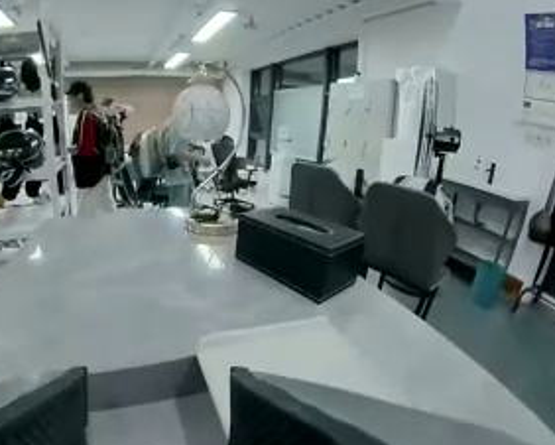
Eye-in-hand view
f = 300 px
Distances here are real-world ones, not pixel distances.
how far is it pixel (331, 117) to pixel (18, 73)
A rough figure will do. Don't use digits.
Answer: Three hundred four centimetres.
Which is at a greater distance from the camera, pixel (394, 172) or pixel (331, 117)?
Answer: Pixel (331, 117).
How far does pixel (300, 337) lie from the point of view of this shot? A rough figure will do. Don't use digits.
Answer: Twenty-eight centimetres.
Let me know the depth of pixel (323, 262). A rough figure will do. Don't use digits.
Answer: Forty-six centimetres.
